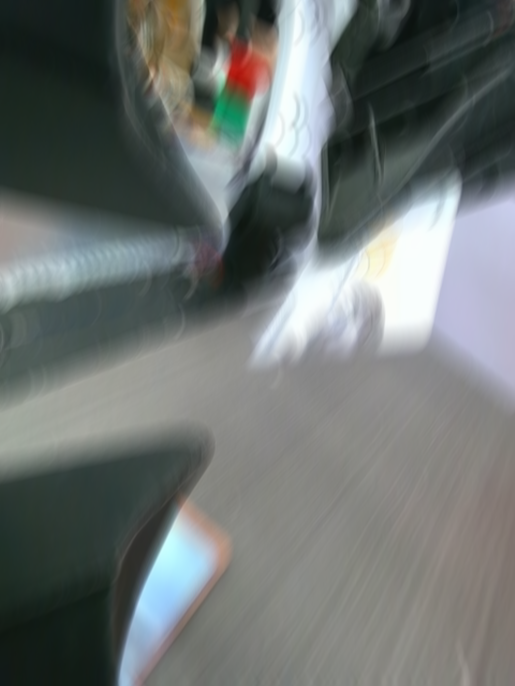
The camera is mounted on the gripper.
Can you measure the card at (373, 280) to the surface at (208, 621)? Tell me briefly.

It comes to 24.5 centimeters.

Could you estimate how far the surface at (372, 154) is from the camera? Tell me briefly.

17.9 centimeters or so.

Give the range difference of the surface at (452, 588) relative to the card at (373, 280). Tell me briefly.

The surface at (452, 588) is farther by 22.0 centimeters.

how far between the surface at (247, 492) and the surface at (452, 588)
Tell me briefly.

Straight line: 19.1 centimeters.

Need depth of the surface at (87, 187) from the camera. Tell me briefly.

I'd estimate 9.9 centimeters.

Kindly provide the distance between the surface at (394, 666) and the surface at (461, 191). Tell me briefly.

Straight line: 30.6 centimeters.

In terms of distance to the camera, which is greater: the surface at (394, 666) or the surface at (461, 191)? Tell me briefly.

I'd go with the surface at (394, 666).

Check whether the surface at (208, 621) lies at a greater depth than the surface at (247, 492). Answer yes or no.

no

